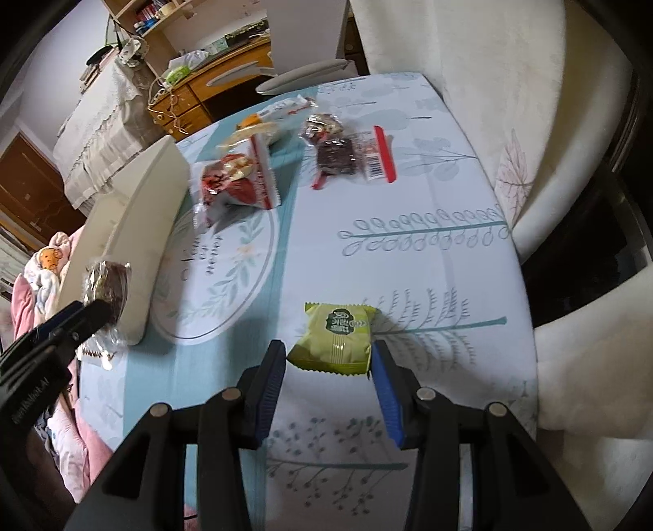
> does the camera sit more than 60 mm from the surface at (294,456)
Yes
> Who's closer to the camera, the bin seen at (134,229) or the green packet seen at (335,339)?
the green packet
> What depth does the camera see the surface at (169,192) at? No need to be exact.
I'd estimate 292 mm.
